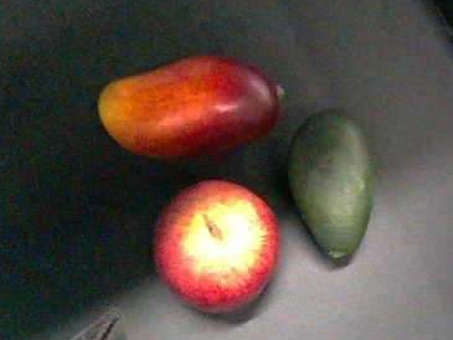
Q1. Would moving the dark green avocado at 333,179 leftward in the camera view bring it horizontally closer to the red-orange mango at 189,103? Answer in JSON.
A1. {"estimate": "yes"}

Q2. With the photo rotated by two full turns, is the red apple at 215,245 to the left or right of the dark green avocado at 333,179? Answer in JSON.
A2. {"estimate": "left"}

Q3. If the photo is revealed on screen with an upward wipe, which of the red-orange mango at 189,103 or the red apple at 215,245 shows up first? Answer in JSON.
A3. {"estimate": "the red apple"}

